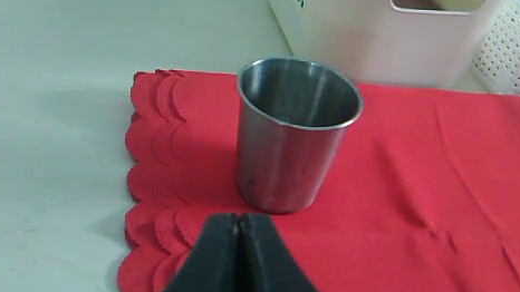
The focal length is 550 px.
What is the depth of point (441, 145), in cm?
42.9
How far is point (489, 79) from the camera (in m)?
0.52
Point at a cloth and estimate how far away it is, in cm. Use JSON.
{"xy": [446, 235], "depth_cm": 36.0}
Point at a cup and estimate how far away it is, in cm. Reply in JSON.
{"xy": [300, 105], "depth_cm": 36.0}
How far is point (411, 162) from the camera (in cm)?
41.0
